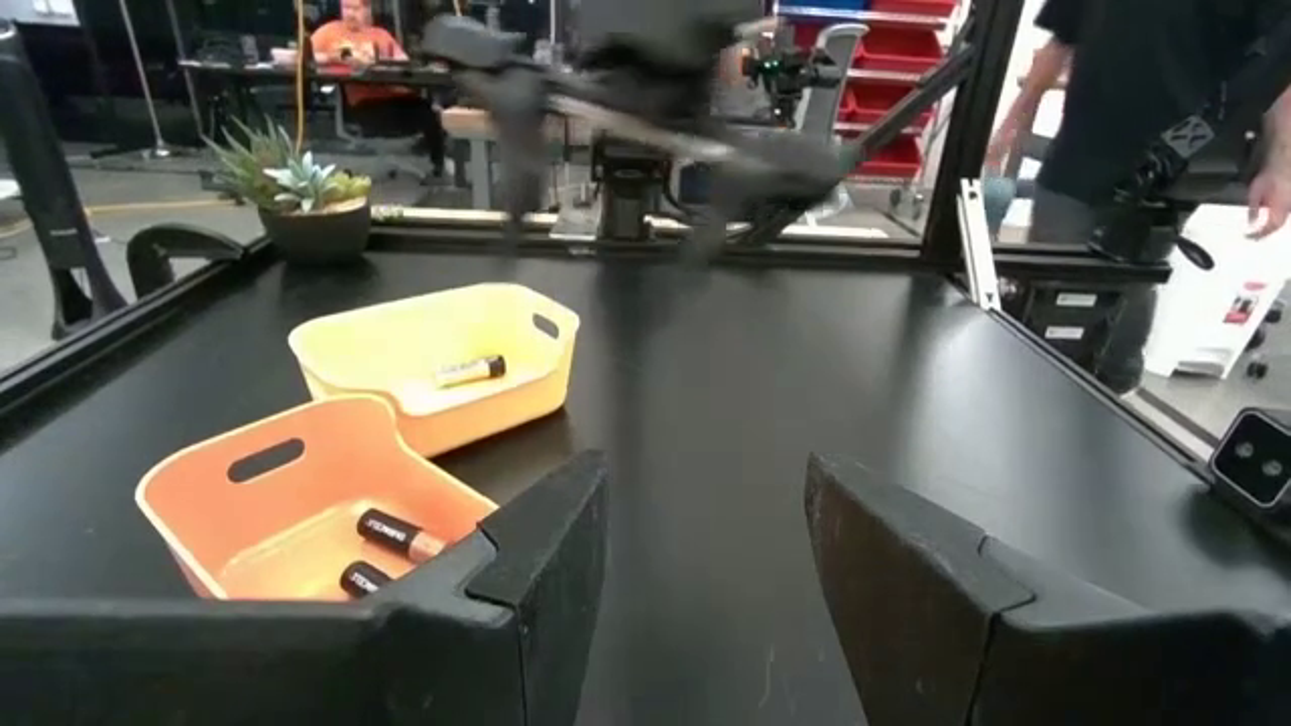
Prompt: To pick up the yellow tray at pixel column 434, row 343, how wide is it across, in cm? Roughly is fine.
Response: about 15 centimeters

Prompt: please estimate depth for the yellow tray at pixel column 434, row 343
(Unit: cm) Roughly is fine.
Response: about 45 centimeters

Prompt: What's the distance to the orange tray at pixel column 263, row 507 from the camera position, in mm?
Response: about 295 millimeters

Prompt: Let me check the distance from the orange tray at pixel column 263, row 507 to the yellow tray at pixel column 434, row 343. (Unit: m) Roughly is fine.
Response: about 0.17 meters

